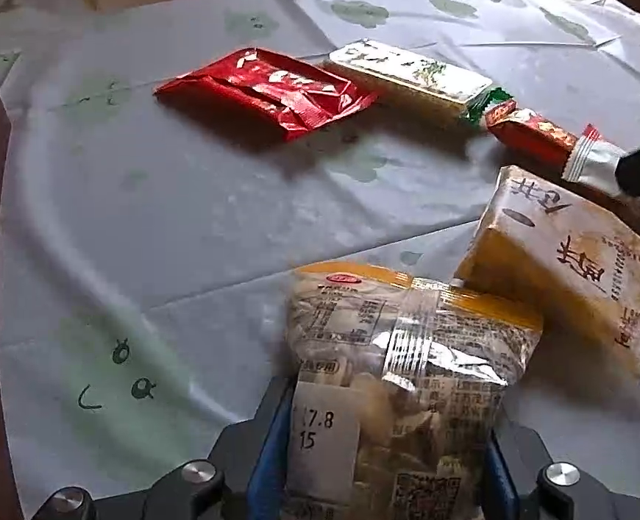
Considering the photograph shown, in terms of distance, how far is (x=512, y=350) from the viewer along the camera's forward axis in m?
0.113

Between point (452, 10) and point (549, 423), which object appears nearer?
point (549, 423)

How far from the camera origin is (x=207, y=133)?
216mm

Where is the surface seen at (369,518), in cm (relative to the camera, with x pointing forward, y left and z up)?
(8.9, -1.0, -5.8)

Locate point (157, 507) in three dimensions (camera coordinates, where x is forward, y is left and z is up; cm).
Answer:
(6.7, 3.0, -4.3)

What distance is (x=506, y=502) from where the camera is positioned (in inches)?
2.72

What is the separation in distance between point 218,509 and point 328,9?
0.364 m

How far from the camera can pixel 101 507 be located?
7.1 cm

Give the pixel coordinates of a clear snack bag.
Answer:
[401,401]

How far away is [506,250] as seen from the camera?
13.8 cm

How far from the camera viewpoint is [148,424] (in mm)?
119

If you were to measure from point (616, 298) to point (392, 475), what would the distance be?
0.100m

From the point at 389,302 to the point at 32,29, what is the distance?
0.608 m

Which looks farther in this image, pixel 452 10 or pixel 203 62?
pixel 452 10

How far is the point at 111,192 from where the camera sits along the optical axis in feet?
0.612

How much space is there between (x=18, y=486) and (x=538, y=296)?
0.176 m

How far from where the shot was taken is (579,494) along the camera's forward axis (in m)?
0.063

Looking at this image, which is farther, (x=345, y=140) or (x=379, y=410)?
(x=345, y=140)
